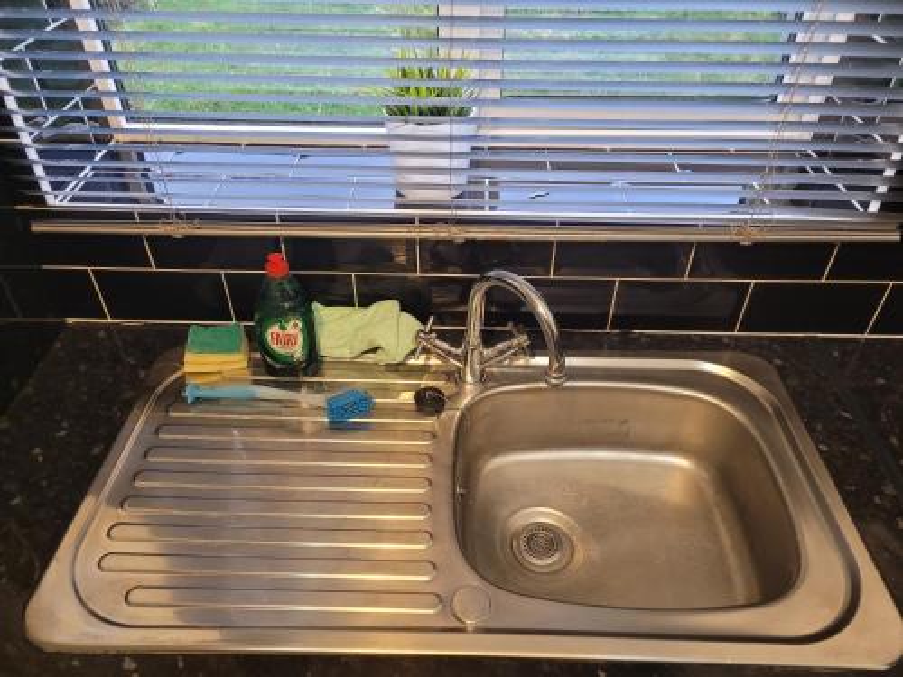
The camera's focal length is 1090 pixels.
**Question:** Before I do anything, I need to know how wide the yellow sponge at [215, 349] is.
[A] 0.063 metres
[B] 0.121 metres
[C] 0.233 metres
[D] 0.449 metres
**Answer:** A

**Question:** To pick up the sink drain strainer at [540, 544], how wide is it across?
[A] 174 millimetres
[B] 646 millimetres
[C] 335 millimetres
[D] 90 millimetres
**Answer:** D

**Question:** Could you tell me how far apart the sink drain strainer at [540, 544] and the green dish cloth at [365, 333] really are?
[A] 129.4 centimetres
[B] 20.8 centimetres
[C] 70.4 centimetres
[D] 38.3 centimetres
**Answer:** D

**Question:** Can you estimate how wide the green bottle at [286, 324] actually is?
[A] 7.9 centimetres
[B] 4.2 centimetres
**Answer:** A

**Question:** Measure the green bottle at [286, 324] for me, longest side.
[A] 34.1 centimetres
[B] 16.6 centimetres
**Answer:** B

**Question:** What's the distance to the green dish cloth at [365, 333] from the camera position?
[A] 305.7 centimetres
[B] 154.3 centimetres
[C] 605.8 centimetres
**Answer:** B

